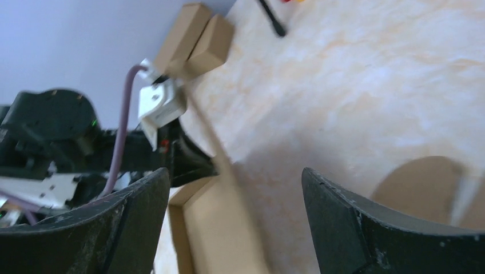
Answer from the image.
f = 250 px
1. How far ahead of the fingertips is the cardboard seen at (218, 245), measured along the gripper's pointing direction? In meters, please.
0.034 m
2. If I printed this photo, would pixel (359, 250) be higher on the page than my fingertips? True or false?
false
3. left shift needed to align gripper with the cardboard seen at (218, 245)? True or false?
true
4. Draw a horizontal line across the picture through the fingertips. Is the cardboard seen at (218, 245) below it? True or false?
true
